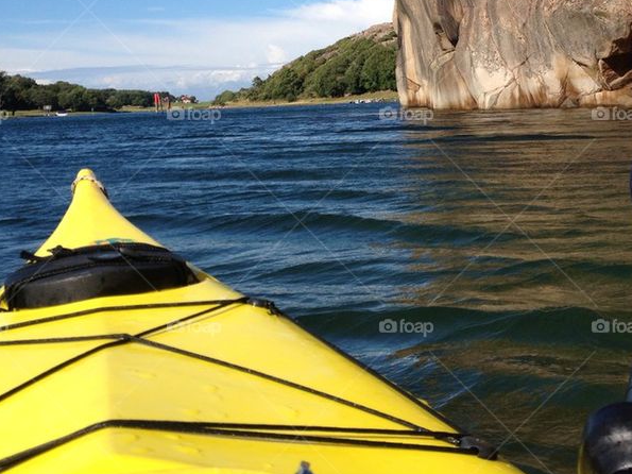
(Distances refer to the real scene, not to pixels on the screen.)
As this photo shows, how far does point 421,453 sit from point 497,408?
1615 millimetres

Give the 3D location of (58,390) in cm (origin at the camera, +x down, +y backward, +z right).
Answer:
(47, -255, -79)

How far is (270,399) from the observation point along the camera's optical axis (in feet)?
8.42

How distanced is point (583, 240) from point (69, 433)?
5244 mm

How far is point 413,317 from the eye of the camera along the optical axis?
5321 millimetres

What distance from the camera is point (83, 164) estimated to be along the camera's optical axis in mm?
22821

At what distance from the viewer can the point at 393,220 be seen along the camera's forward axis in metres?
8.65

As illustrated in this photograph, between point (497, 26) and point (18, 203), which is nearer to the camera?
point (18, 203)

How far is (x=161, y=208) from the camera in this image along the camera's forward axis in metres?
11.4

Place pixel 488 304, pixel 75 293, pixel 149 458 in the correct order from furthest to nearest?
pixel 488 304
pixel 75 293
pixel 149 458

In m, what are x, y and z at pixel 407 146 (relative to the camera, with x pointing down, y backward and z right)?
(-2.11, -17.93, 2.12)

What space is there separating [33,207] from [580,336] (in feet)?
33.2

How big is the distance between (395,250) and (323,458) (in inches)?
211

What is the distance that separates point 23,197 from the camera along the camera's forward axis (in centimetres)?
1427

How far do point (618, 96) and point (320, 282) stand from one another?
21.9 metres

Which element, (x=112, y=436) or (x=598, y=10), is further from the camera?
(x=598, y=10)

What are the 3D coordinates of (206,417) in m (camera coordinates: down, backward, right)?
(0.51, -2.30, -0.31)

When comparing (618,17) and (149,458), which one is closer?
(149,458)

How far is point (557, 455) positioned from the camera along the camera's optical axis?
327 cm

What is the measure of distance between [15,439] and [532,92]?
94.9 feet

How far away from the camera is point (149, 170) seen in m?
18.0

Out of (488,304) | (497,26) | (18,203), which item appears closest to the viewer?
(488,304)

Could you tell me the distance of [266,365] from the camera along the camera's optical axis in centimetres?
299
